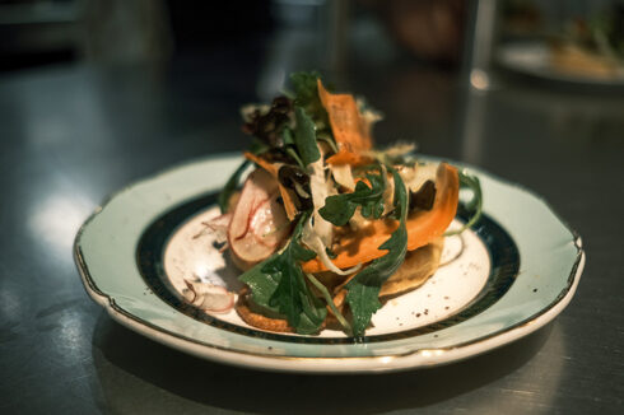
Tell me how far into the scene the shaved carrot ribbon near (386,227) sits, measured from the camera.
17 inches
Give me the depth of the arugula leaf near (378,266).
16 inches
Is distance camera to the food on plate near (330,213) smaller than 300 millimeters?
no
